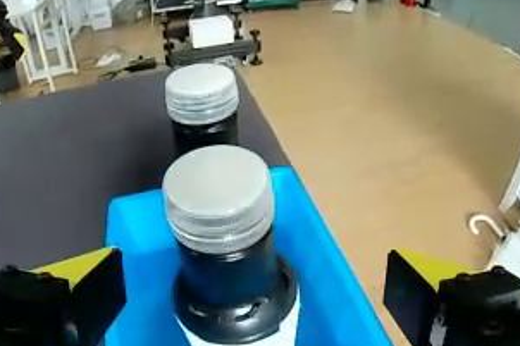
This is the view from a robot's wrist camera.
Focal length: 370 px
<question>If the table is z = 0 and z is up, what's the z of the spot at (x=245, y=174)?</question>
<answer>It's 20.2 cm up.</answer>
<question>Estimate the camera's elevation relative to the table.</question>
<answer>The camera is at 28.6 cm.</answer>
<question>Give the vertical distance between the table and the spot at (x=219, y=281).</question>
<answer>Its height is 16.5 cm.</answer>
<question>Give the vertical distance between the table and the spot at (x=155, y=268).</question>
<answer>Its height is 0.0 cm.</answer>
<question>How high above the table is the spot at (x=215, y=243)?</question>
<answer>Its height is 18.7 cm.</answer>
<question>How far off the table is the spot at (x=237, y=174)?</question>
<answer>It's 20.2 cm up.</answer>
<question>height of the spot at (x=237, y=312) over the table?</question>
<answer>Its height is 14.5 cm.</answer>
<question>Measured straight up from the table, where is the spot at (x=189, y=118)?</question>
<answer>It's 18.6 cm up.</answer>
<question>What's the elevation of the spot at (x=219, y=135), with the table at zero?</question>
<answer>Its height is 17.3 cm.</answer>
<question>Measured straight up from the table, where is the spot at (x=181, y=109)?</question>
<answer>Its height is 19.0 cm.</answer>
